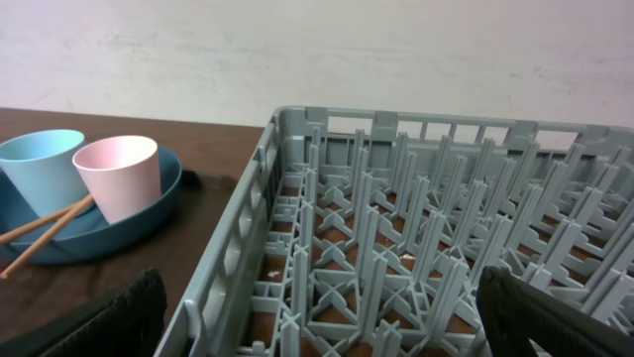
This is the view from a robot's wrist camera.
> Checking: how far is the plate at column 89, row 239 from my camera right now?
284 millimetres
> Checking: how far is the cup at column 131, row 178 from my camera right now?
309 millimetres
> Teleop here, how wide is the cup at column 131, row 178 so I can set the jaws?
72 millimetres
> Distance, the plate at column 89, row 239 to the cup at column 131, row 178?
65 millimetres
